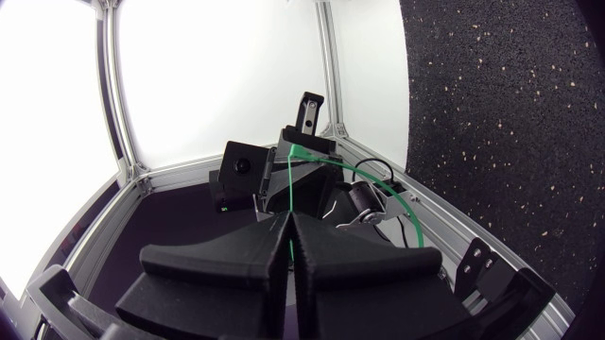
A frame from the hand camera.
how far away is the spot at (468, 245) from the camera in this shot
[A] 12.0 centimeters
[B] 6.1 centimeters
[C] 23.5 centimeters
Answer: C
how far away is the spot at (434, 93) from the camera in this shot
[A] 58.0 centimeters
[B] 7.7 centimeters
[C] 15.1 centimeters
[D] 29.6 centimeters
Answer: D
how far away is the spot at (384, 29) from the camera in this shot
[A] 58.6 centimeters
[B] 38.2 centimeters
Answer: B
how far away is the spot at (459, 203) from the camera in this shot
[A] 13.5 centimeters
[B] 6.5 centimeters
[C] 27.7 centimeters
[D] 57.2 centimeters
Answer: C
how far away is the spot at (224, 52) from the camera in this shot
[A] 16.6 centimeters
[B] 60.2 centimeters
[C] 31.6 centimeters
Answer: B
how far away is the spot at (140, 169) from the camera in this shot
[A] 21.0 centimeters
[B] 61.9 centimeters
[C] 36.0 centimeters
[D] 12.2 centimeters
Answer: B
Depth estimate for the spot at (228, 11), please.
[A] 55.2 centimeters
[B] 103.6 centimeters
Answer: A
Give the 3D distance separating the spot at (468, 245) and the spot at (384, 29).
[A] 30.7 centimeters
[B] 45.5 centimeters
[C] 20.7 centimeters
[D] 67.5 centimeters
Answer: B
